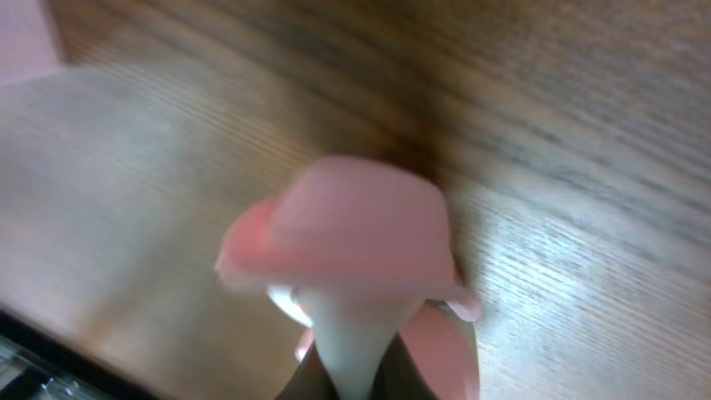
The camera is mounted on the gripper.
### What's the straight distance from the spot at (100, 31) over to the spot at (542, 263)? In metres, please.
I get 0.171 m.

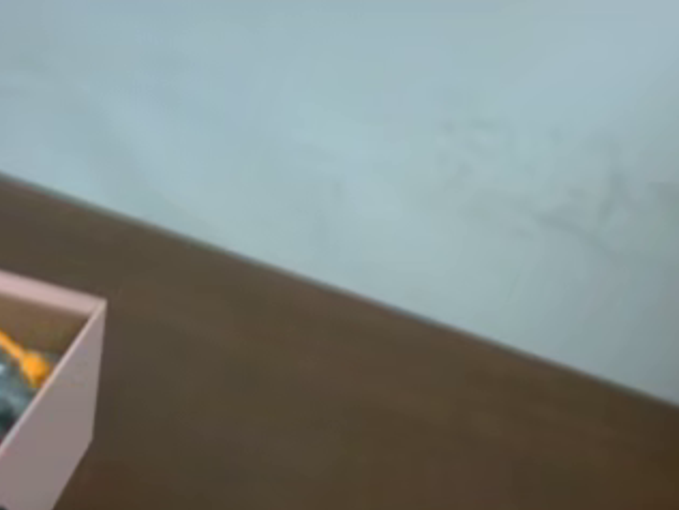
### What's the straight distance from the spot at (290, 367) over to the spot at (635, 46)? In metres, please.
I get 0.366 m.

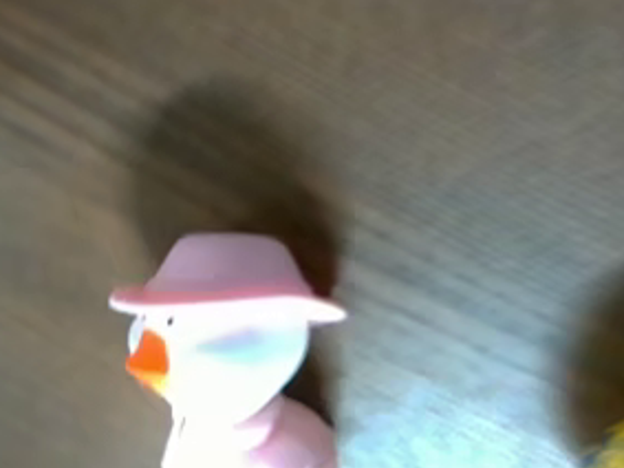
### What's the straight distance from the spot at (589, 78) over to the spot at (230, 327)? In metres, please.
I get 0.117 m.

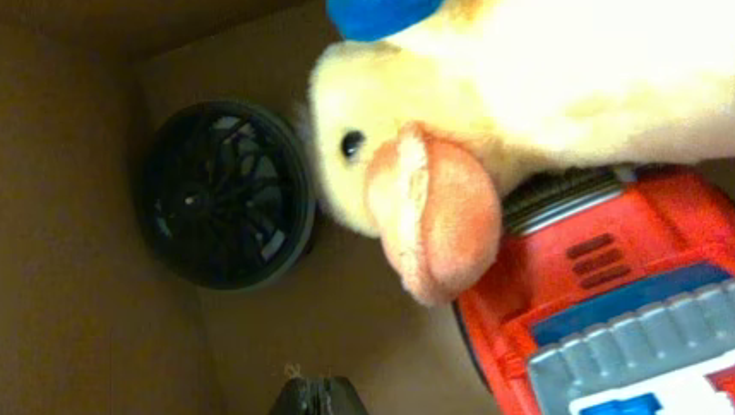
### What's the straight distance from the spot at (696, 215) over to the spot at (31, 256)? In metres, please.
I get 0.134 m.

